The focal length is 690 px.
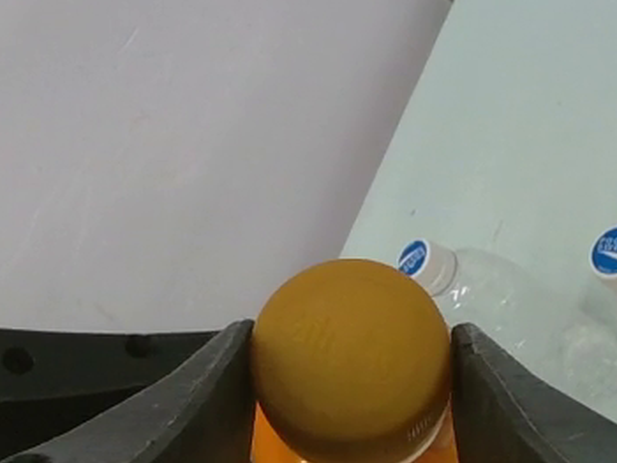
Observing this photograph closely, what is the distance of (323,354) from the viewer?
0.132m

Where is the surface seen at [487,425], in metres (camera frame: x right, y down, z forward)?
(0.028, 0.030, 0.105)

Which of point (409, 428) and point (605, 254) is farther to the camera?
point (605, 254)

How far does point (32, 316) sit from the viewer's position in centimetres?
75.2

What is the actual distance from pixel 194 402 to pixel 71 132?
707 mm

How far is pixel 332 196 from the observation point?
3.037 ft

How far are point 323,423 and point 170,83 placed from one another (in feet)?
2.360

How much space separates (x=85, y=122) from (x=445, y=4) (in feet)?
1.744

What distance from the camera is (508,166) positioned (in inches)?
27.48

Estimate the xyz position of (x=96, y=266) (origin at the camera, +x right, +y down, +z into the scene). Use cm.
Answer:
(-23.4, 4.0, 77.9)

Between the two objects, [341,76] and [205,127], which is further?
[341,76]

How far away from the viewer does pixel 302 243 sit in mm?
908

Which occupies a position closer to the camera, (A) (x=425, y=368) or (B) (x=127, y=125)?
(A) (x=425, y=368)

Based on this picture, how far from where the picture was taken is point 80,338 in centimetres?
19.8

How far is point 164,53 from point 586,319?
0.545m

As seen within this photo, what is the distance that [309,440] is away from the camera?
13.3 centimetres

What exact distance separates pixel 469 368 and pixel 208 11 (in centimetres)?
76.3

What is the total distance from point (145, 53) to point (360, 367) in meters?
0.717

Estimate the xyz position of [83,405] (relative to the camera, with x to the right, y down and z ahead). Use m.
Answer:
(-0.062, 0.048, 0.193)

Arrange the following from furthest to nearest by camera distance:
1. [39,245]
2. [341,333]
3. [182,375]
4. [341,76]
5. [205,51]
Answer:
[341,76]
[205,51]
[39,245]
[341,333]
[182,375]

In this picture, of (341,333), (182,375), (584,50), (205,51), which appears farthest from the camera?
(205,51)

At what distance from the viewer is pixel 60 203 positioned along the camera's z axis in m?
0.754

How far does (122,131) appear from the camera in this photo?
780 mm
